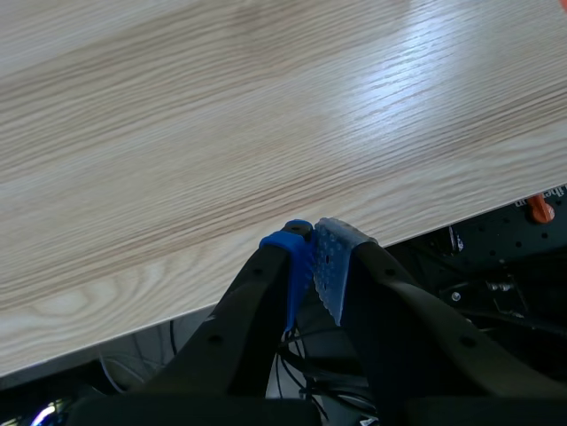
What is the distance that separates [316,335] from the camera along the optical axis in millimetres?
397

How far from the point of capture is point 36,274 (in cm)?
21.7

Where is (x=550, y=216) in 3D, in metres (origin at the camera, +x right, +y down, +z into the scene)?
(0.291, -0.004, 0.379)

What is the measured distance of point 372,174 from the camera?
0.664 feet

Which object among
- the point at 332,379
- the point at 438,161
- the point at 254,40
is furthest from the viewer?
the point at 332,379

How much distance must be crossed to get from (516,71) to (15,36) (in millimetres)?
341

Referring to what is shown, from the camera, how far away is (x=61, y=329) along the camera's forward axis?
20.9 cm

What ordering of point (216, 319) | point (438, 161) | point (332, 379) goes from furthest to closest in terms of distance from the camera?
point (332, 379) → point (438, 161) → point (216, 319)

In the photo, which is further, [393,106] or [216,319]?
[393,106]

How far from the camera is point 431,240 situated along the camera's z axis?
396 mm

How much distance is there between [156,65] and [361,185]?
159 millimetres

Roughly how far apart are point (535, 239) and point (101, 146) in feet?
1.43

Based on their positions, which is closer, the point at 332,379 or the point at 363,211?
the point at 363,211

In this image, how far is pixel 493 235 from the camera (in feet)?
1.28

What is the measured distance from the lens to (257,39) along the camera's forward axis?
22.7cm

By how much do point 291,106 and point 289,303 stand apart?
144mm

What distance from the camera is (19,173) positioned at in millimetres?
232

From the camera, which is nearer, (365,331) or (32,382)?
(365,331)

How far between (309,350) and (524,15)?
1.148 feet

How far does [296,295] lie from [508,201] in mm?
147

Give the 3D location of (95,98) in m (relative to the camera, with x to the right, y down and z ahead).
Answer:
(-0.130, -0.083, 0.235)

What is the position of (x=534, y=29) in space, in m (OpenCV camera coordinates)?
(0.148, -0.113, 0.205)

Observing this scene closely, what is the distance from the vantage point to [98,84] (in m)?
0.24
